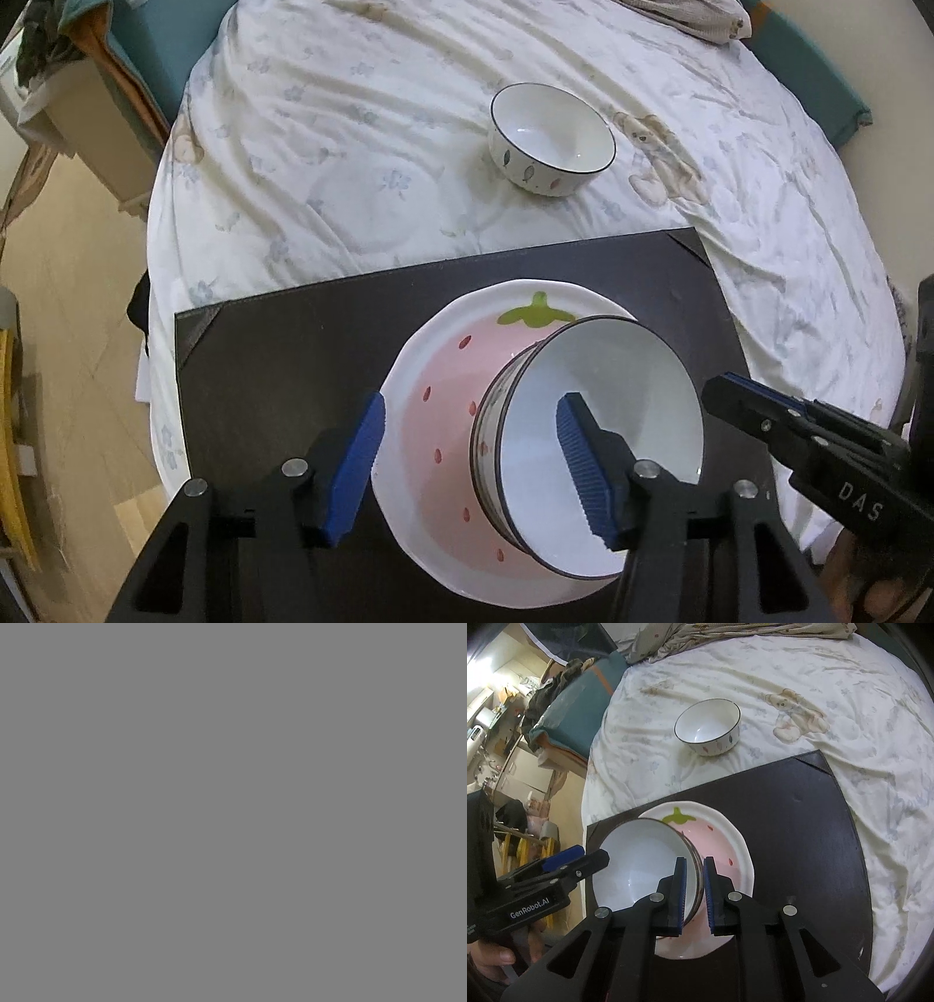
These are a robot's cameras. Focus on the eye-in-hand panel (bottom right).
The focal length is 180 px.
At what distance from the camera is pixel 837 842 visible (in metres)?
0.169

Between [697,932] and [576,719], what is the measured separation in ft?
2.074

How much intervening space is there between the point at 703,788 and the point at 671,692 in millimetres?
328

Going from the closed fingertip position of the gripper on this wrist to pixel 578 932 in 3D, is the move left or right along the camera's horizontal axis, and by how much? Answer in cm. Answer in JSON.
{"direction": "left", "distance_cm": 4.7}

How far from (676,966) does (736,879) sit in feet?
0.551

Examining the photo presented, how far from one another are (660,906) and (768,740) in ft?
0.940

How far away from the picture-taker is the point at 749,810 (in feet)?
0.774

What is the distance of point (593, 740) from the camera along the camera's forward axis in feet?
1.587

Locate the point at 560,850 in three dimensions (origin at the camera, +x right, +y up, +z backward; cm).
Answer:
(-120.1, -29.5, -128.2)

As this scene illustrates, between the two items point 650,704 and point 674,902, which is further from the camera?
point 650,704

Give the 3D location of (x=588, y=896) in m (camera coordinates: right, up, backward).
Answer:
(-0.222, -0.169, -0.305)

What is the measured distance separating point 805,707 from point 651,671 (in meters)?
0.709

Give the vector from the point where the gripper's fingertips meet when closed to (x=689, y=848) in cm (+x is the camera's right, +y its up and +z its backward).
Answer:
(-0.4, 1.0, -1.9)

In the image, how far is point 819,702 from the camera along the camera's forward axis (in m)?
0.217

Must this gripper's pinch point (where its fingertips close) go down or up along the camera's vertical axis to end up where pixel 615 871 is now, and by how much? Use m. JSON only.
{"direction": "down", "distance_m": 0.021}

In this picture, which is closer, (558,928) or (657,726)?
(657,726)

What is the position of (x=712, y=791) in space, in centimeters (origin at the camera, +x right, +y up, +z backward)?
(2.9, 3.8, -27.1)

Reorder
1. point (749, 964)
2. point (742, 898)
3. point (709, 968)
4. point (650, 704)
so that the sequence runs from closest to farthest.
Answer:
point (749, 964) < point (742, 898) < point (709, 968) < point (650, 704)

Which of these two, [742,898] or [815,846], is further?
[815,846]

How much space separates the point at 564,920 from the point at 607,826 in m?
1.384

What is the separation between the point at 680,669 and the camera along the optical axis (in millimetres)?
479

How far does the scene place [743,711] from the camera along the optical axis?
29.9cm

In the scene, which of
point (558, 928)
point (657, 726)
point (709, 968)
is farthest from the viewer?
point (558, 928)

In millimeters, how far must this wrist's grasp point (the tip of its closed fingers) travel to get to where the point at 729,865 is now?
80

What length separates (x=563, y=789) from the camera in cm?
165.8

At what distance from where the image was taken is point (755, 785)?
24.4 centimetres

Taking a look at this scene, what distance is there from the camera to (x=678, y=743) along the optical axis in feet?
1.109
